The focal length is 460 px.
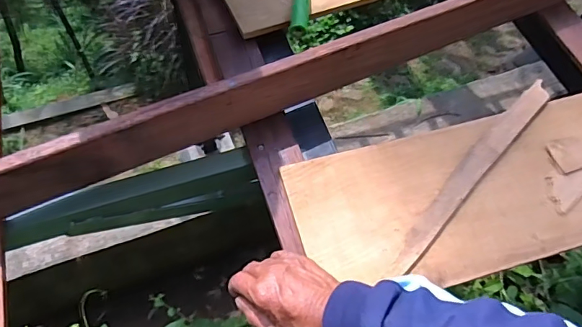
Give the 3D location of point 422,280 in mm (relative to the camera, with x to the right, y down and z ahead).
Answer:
(114, 101, 408)

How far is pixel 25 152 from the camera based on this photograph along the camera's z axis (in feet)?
1.529

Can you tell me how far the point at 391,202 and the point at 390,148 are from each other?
7.6cm

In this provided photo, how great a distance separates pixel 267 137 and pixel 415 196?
0.200 m

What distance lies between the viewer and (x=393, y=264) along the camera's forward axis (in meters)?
0.519

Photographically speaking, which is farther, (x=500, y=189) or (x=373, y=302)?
(x=500, y=189)

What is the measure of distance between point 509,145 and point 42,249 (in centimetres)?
261.1

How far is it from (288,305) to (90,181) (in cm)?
28.4

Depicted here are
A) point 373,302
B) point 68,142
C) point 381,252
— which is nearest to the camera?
point 373,302

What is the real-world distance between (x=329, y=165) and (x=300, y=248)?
0.109 metres

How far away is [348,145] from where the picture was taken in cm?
284.5

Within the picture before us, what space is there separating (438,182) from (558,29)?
1.233 feet

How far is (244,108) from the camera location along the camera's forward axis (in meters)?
0.574

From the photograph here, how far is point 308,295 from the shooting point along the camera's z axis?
441mm

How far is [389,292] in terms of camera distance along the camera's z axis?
395 millimetres

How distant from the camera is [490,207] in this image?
0.570m

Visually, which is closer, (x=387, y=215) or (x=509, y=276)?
(x=387, y=215)

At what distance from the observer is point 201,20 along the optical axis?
690 millimetres

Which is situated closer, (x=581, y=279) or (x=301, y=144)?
(x=301, y=144)

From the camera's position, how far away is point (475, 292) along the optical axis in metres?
0.945

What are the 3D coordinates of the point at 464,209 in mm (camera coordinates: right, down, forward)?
(209, 55, 562)

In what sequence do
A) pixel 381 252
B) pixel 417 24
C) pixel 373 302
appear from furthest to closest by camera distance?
pixel 417 24 > pixel 381 252 > pixel 373 302

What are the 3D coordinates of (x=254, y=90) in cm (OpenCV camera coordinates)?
(-4.4, -8.9, 54.4)
